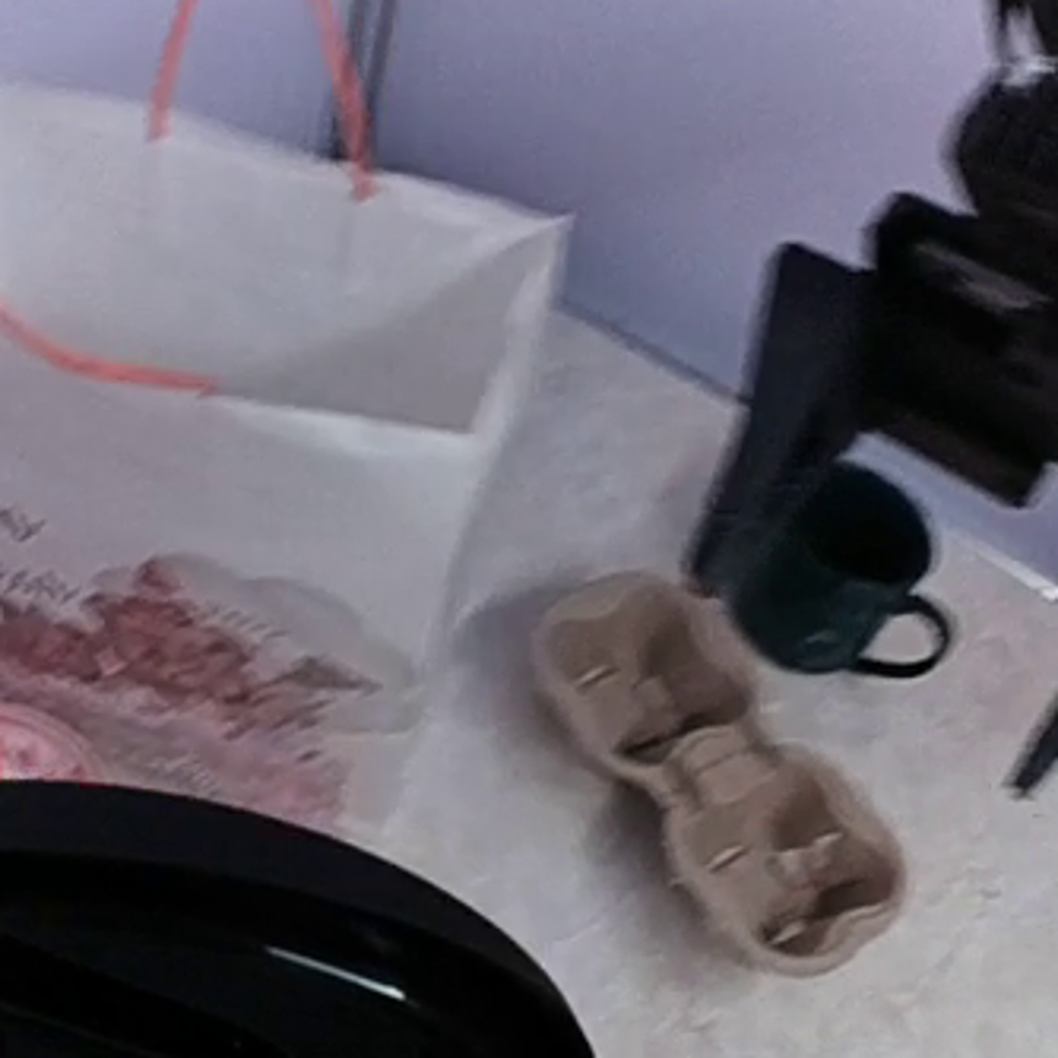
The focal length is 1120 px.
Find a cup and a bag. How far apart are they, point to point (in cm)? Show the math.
Cup: at (847, 530), depth: about 59.7 cm
Bag: at (172, 394), depth: about 25.9 cm
Offset across the image: about 25.8 cm
Depth offset = 59.7 - 25.9 = 33.8 cm
Total distance = sqrt(offset across the image^2 + depth offset^2) = sqrt(25.8^2 + 33.8^2) = 42.5 cm
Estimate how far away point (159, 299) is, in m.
0.372
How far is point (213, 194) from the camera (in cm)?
34.1
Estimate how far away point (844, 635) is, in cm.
56.5
